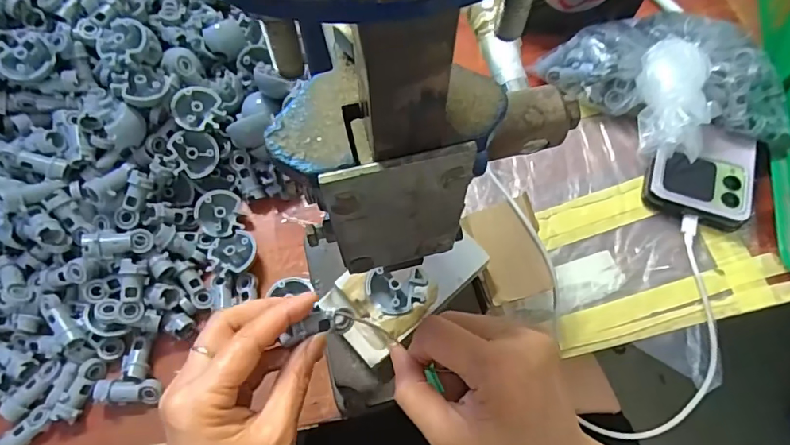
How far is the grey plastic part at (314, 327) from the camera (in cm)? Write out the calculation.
Edges: (278, 337), (354, 316)
Actual span ≈ 4.5 cm
Span in pixels = √((354 - 278)² + (337 - 316)²) = 79 px
Focal length ≈ 490 px
Distance from the camera = focal length × actual span / span in pixels = 490 × 4.5 / 79 = 27.9 cm
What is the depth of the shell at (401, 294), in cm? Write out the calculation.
Edges: (366, 287), (429, 287)
Actual span ≈ 4.2 cm
Span in pixels = 429 - 366 = 63 px
Distance from the camera = focal length × actual span / span in pixels = 490 × 4.2 / 63 = 32.7 cm
